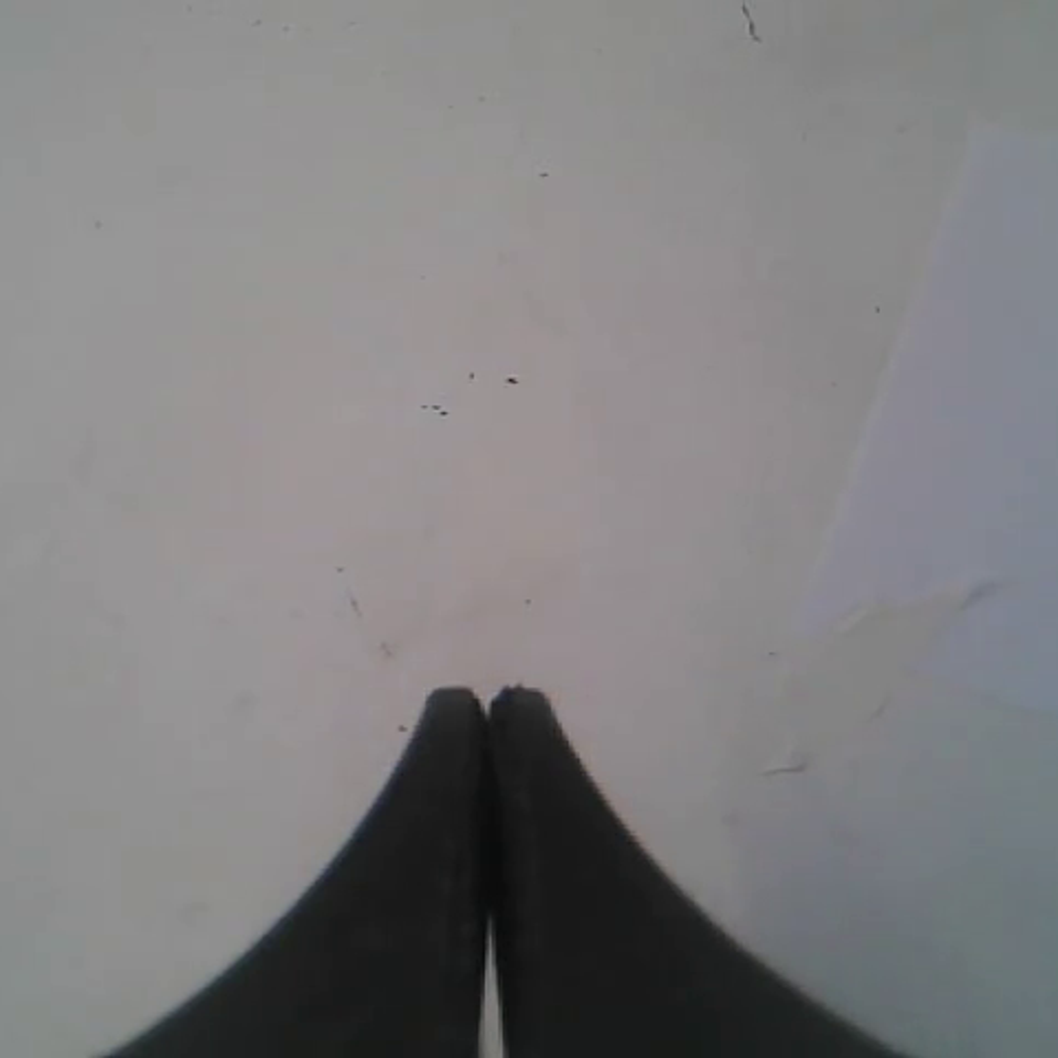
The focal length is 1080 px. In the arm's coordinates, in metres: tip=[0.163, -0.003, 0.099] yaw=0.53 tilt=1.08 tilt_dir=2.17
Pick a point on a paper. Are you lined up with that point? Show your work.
Paper: pixel (1039, 486)
Going straight down, the gripper lands at: (551, 1045)
Error right in the image ≈ 0.126 m
Error up in the image ≈ 0.122 m
Image right, in the arm's axes = (cos(yaw), sin(yaw)) = (cos(0.53), sin(0.53)) = (0.863, 0.506)
Image up, in the arm's axes = (-sin(yaw), cos(yaw)) = (-0.506, 0.863)
Move = error right * image right + error up * image up = 0.126 * (0.863, 0.506) + 0.122 * (-0.506, 0.863) = (0.047, 0.169) m
Target = tip + move = (0.163, -0.003) + (0.047, 0.169) = (0.210, 0.166) m
Distance to move = sqrt(0.047^2 + 0.169^2) = 0.175 m
Lined up (within 0.02 m)? 0.175 >= 0.02, so no
